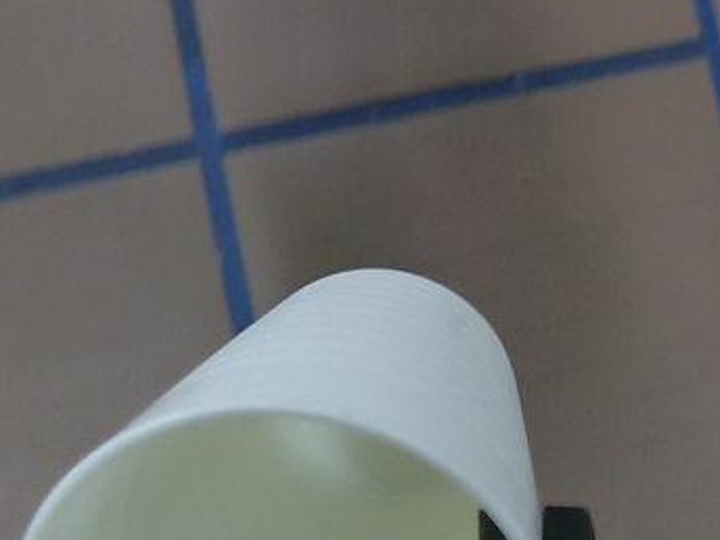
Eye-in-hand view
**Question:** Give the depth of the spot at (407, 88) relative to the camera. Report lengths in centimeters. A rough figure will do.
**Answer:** ~43 centimeters

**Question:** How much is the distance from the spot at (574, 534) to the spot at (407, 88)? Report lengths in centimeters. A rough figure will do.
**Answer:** ~31 centimeters

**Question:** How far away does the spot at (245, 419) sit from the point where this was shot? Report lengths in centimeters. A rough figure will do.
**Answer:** ~22 centimeters

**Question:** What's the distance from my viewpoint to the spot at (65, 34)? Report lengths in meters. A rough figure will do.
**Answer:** ~0.42 meters

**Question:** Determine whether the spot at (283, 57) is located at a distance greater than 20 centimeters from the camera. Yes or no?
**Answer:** Yes

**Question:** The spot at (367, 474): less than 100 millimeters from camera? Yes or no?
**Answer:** No

